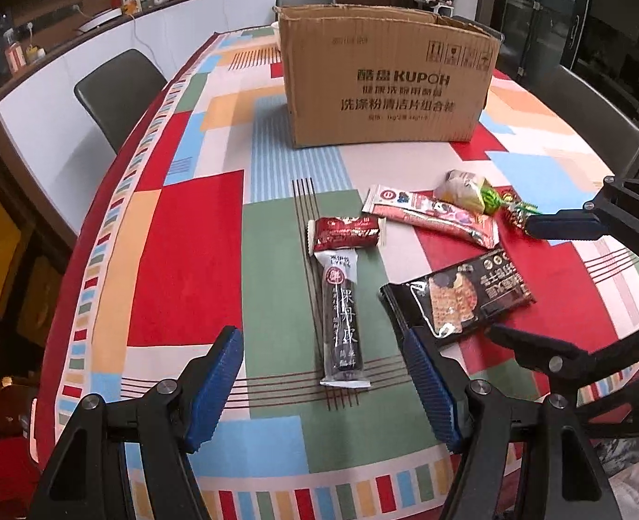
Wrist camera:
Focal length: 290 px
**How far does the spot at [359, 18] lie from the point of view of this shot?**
Approximately 18.2 cm.

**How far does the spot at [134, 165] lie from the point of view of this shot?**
Approximately 31.1 cm.

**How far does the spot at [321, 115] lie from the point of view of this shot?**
Approximately 26.8 cm.

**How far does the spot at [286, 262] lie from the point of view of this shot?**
Approximately 22.2 cm.

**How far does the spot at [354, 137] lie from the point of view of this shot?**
Approximately 29.7 cm.

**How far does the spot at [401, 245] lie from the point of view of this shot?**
Approximately 22.7 cm.

